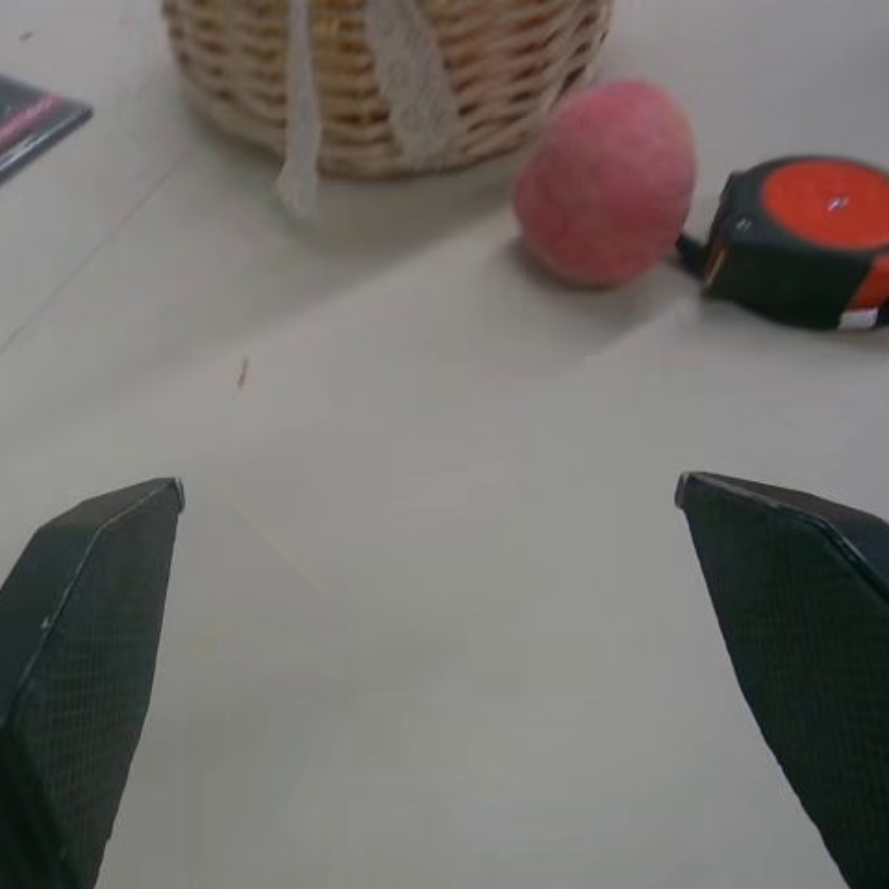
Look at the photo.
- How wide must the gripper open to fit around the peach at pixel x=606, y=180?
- About 5.7 cm
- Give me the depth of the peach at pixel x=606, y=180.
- About 23.9 cm
